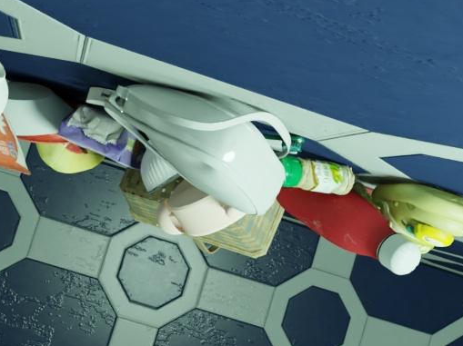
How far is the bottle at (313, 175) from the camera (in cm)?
103.5
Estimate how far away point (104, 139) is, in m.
1.13
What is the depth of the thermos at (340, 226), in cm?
107.5
